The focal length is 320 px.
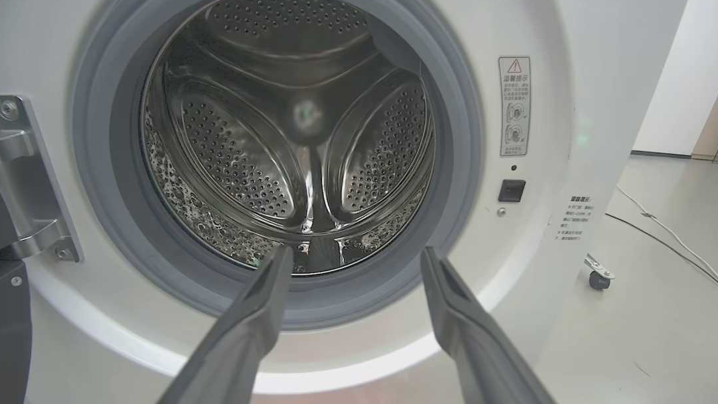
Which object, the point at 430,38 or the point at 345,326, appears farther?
the point at 345,326

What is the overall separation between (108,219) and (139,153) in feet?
0.24

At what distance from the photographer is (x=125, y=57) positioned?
0.23m

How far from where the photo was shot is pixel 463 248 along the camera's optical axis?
0.31 metres

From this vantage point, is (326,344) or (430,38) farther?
(326,344)

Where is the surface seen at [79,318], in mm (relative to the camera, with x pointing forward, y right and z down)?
(283, -256, 106)

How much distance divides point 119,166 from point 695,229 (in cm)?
211.8

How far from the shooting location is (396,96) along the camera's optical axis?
573 mm

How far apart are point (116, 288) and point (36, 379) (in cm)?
14.4

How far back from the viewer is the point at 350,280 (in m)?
0.31

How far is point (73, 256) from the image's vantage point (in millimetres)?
272

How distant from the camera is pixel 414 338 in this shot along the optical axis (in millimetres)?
345

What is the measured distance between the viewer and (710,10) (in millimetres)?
2423

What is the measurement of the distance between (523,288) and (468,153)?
0.15 metres

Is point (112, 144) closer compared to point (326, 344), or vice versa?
point (112, 144)

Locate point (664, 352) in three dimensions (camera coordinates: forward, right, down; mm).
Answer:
(725, 745, 363)

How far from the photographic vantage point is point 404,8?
0.23 meters
